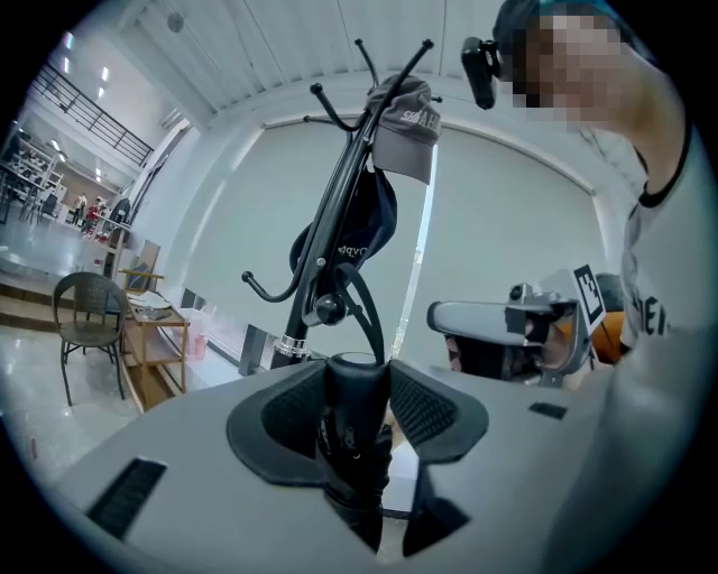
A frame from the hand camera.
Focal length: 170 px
### Is it more than 13 cm from the camera to the coat rack at (334,230)? (Y/N)
Y.

### How far back from the lens is the point at (425,214)? Roughly is fine.
88 cm.

### Please tell me the depth of the point at (508,243) as seen from the camera. Roughly is fine.
77 cm.

### Could you check if the point at (477,244) is closer to the camera than 200 cm? (Y/N)
Y.

